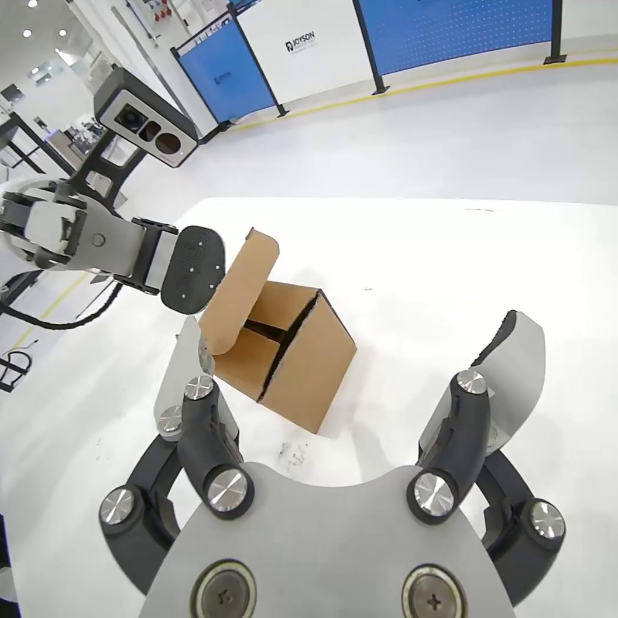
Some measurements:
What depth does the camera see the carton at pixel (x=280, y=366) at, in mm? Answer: Roughly 182 mm
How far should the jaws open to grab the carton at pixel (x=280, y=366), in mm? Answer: Roughly 81 mm
